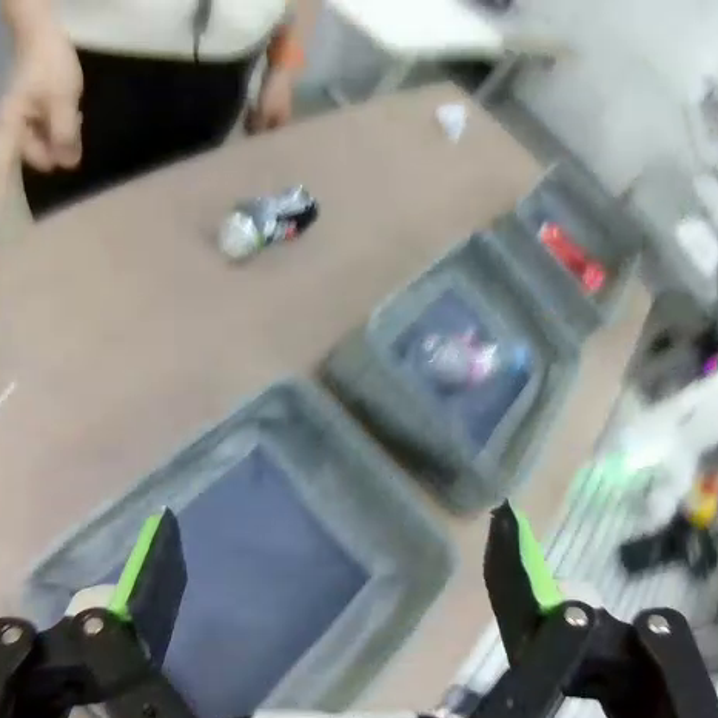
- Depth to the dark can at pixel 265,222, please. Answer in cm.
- about 56.7 centimeters
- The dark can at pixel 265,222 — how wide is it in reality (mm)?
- about 51 millimeters
